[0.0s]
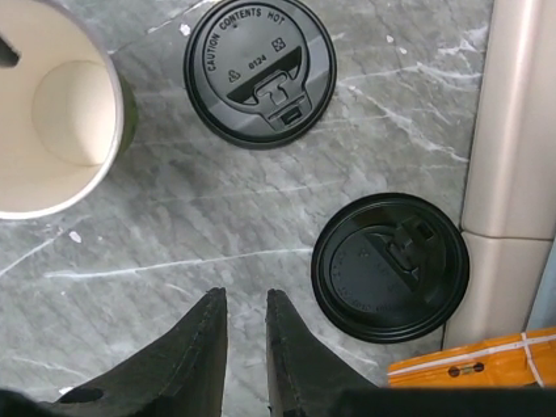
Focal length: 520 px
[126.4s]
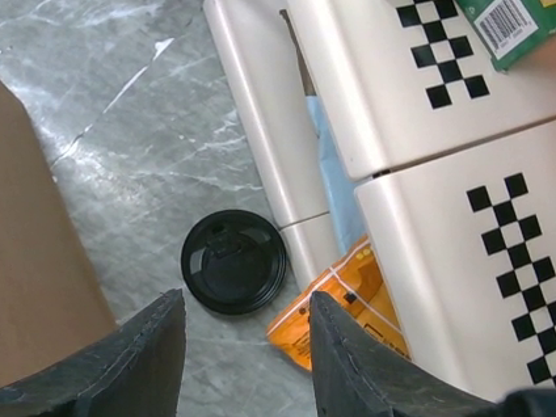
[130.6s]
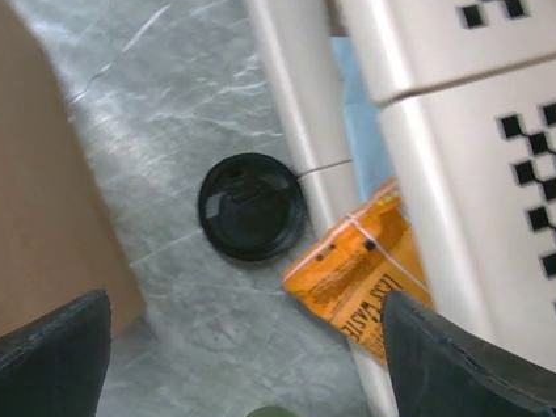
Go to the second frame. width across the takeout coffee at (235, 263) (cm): 9.5
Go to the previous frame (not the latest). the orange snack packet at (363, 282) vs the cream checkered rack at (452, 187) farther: orange snack packet
